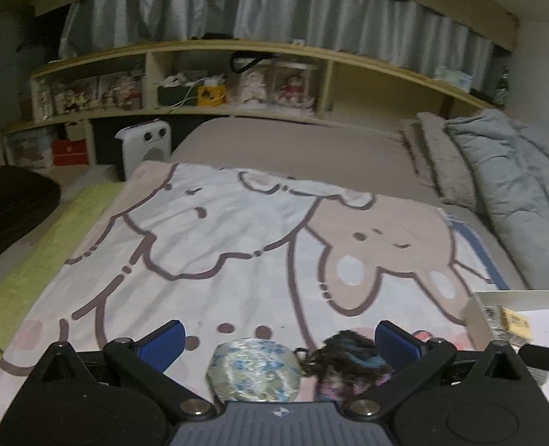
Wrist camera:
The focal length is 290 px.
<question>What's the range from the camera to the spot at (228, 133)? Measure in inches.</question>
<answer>around 34.3 inches</answer>
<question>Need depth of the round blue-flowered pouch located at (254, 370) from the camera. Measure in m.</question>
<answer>around 0.232 meters</answer>
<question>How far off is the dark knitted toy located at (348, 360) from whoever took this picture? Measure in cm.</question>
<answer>around 22.3 centimeters</answer>
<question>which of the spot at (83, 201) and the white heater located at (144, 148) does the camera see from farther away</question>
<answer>the white heater located at (144, 148)</answer>
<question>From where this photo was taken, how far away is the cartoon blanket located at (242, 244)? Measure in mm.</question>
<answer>around 428 millimeters</answer>
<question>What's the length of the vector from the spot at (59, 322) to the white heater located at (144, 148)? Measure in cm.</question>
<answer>around 84.0 centimeters</answer>
